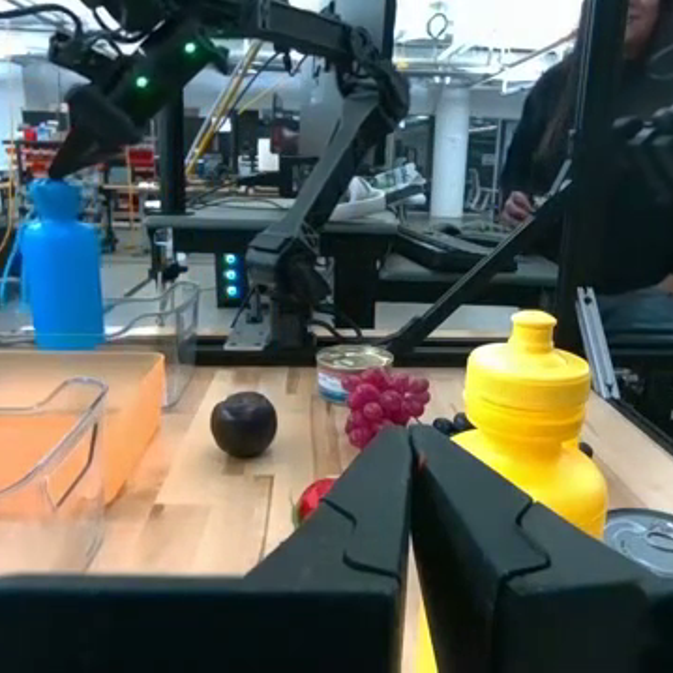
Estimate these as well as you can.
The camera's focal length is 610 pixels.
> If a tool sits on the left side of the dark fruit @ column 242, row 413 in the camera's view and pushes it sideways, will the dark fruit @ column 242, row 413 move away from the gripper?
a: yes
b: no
b
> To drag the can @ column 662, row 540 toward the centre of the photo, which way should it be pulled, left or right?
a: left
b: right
a
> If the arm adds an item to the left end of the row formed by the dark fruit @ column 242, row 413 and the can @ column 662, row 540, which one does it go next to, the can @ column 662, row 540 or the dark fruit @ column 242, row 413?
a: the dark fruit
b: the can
a
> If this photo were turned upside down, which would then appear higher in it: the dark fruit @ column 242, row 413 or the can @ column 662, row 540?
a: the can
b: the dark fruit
a
